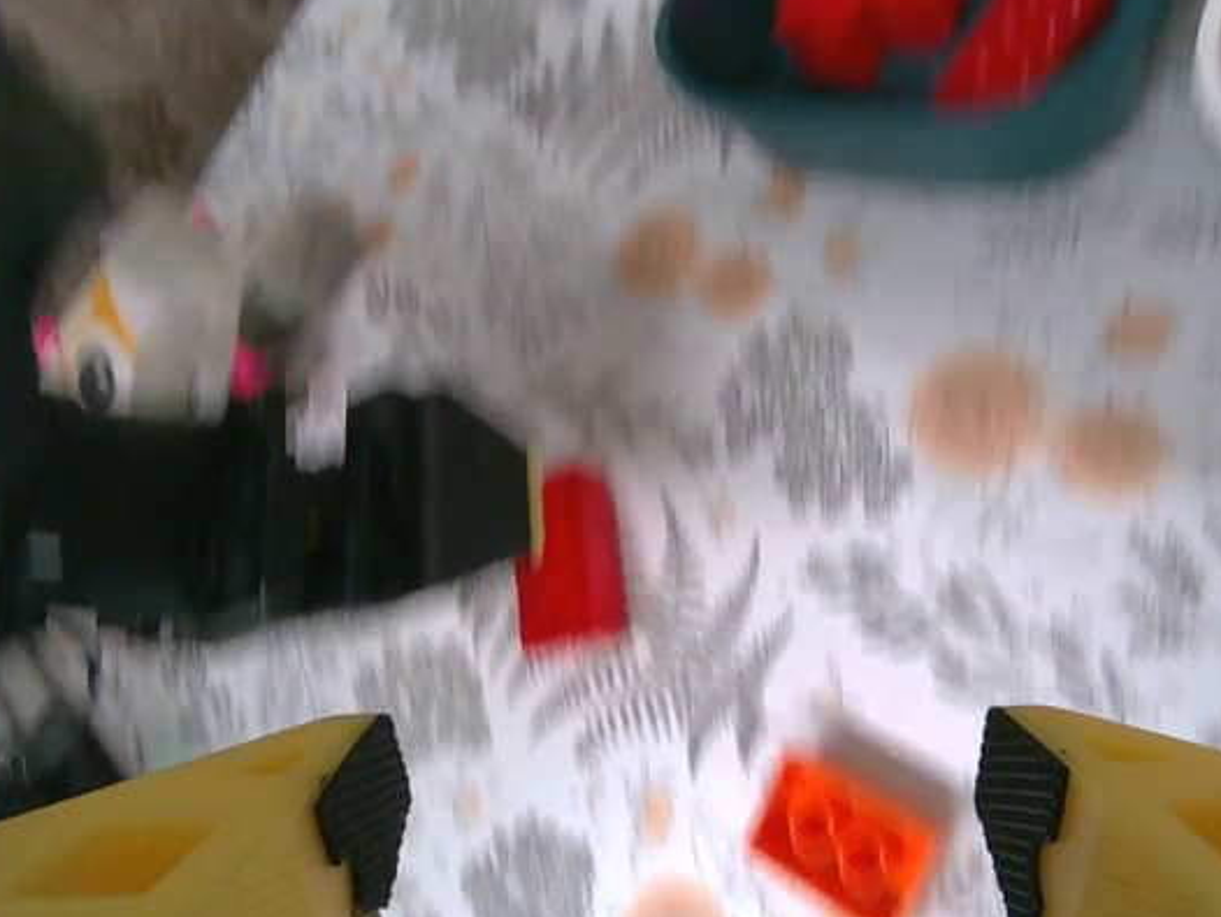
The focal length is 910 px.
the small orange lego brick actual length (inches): 2
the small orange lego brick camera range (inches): 10
